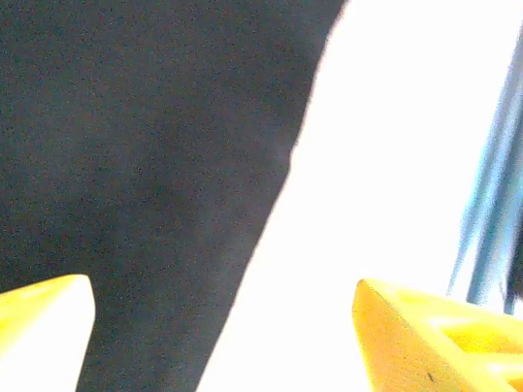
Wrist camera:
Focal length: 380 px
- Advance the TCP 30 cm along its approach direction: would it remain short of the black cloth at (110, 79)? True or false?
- False
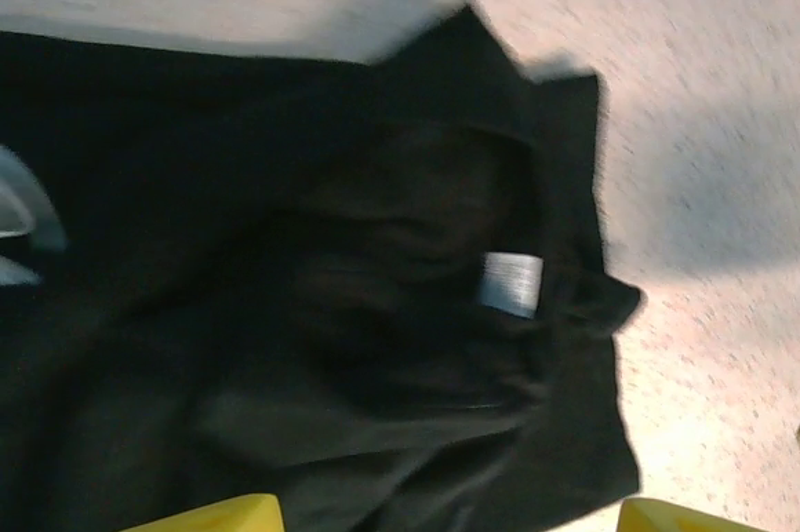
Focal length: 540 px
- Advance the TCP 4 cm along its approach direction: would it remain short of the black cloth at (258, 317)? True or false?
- True
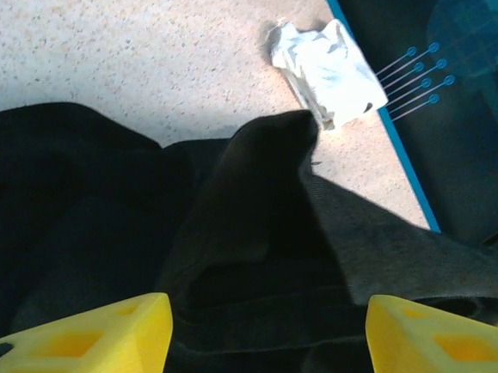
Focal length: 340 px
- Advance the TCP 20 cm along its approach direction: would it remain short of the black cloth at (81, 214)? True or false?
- False
